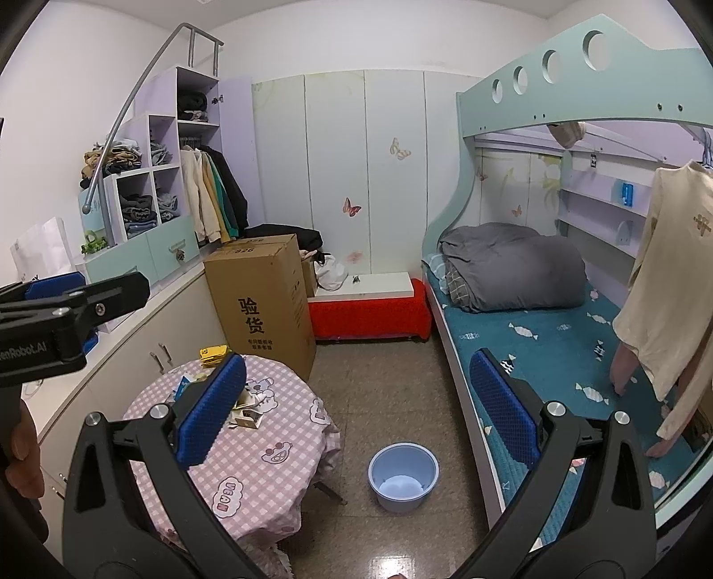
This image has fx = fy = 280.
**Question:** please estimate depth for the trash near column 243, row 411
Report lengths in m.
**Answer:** 0.52

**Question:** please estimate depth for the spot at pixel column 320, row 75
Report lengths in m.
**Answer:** 1.48

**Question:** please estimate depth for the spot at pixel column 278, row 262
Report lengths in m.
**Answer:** 1.25

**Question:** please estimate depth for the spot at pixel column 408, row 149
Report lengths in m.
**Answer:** 1.67

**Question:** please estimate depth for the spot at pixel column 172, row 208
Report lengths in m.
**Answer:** 1.22

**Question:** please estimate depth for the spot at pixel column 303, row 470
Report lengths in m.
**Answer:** 0.41

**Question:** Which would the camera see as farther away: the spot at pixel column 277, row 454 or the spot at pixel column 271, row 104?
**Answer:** spot at pixel column 271, row 104

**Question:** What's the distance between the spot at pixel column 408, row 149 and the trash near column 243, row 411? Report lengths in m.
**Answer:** 1.72

